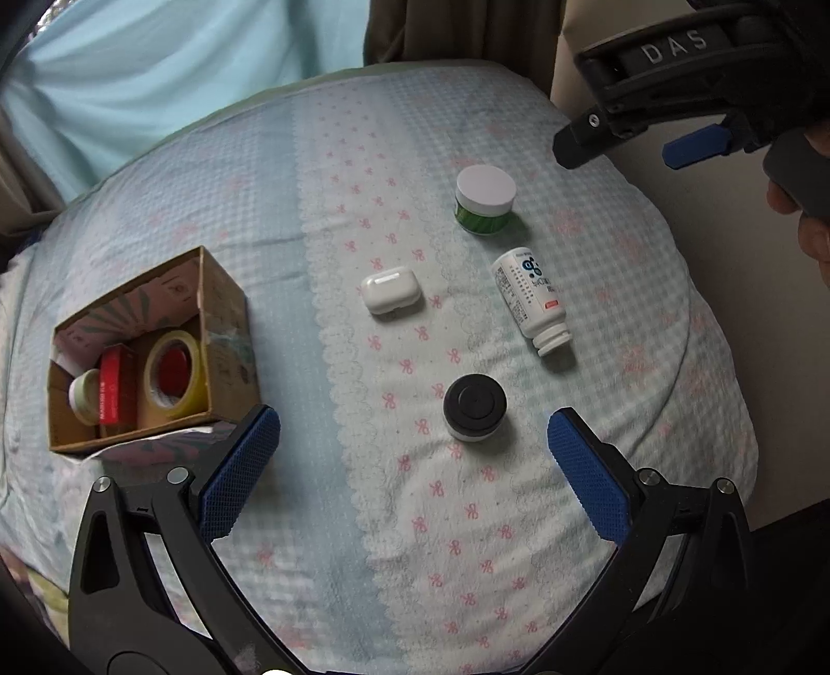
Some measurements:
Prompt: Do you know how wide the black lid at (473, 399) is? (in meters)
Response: 0.052 m.

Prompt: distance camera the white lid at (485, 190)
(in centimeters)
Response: 32.7 cm.

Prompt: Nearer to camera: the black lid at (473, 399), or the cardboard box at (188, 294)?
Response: The black lid.

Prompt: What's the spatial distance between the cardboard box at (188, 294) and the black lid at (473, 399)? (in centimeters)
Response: 31.8 cm.

